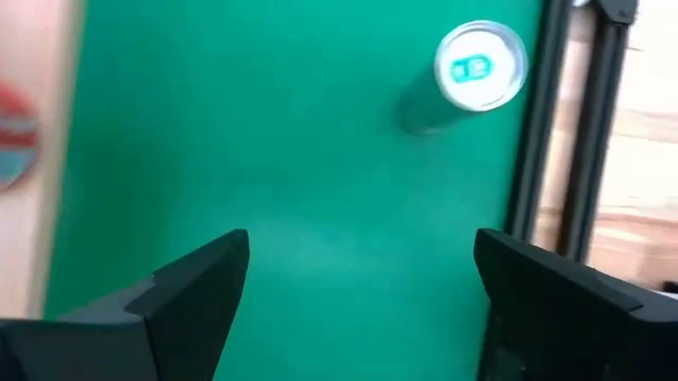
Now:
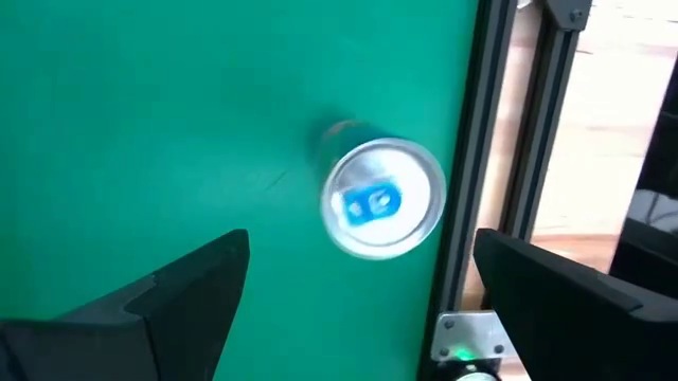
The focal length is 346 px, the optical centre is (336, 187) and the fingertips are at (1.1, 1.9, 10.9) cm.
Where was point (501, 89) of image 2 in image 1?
[562, 73]
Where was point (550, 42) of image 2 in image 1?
[604, 36]
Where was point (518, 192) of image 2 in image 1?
[581, 168]
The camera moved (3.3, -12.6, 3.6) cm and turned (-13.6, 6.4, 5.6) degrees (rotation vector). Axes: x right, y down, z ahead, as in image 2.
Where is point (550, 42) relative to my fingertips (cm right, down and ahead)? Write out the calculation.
In image 1: (604, 36)
Lens distortion: small
With the camera's turn undone = (604, 36) rotated by (13.6, -6.4, -5.6) degrees = (560, -85)
Parallax in y = -85 - 42 = -127 px
Pixels from centre = -85 - 187 = -272 px
Depth = (focal length * move down - pixels from centre * move ahead) / parallax = (346 * (-12.6) - (-272) * 3.6) / (-127) = (-4359.6 - (-979.2)) / (-127) = -3380.4 / (-127) = 26.6 cm
Right of the camera ≈ 16.7 cm
Down from the camera ≈ -11.3 cm
Offset = (right, down, depth) - fingertips = (16.7, -11.3, 26.6) - (1.1, 1.9, 10.9) = (15.6, -13.2, 15.7) cm
Would the fingertips close on that exact spot? no
